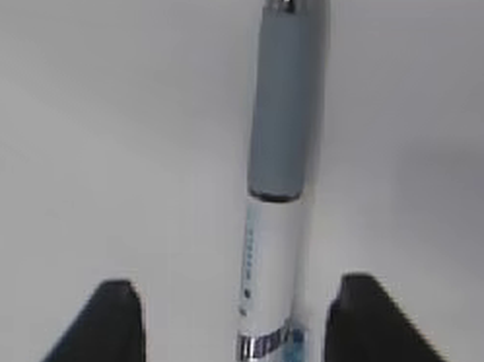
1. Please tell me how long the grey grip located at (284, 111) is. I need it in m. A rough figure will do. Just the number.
0.04
